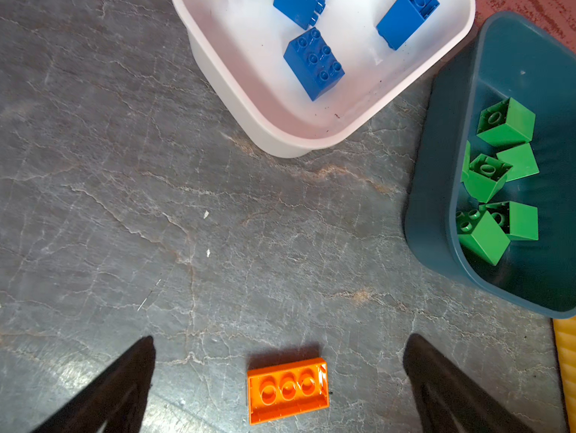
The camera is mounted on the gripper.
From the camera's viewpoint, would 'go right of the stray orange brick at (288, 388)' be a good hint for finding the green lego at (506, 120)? yes
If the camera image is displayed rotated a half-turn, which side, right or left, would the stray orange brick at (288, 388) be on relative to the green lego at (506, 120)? right
